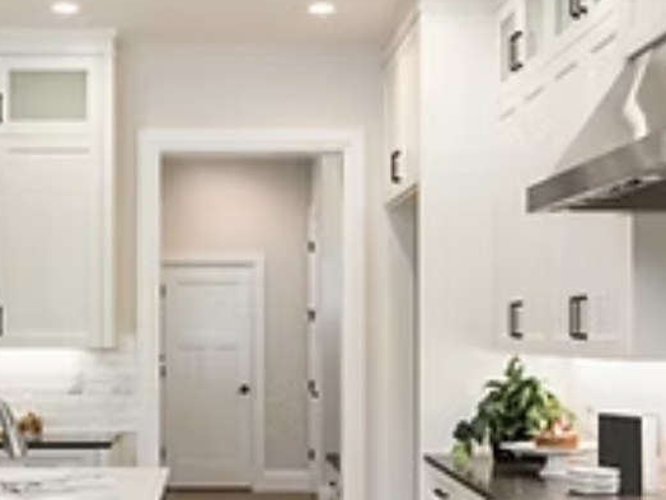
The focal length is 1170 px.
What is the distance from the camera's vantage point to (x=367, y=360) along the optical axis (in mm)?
5946

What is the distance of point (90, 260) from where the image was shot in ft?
18.4

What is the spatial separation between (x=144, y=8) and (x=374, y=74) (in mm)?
1329

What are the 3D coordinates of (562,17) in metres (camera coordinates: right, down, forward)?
(0.76, -0.76, 4.07)

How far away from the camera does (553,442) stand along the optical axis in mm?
4178

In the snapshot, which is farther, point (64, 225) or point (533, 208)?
point (64, 225)

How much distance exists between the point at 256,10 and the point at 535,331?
2150 millimetres

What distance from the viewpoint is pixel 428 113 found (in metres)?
4.99

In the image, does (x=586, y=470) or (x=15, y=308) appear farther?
(x=15, y=308)

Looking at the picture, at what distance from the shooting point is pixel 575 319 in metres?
3.71

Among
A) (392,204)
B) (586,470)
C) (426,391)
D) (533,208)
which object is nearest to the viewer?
(533,208)

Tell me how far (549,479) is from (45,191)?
9.47 ft

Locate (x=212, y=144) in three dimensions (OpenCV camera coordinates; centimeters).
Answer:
(-62, -53, 597)

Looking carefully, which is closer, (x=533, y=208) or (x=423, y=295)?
(x=533, y=208)

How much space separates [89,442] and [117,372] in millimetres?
618

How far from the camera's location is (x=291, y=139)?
19.8ft

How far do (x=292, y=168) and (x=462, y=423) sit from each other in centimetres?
595

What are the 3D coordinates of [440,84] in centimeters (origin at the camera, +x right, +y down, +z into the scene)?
(44, -67, 499)

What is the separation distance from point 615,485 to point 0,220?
3261mm

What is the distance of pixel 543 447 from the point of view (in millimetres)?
4166

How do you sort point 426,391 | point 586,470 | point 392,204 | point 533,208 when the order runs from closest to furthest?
point 533,208 → point 586,470 → point 426,391 → point 392,204

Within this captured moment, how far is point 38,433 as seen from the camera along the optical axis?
17.9 ft

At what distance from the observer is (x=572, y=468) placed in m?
3.96
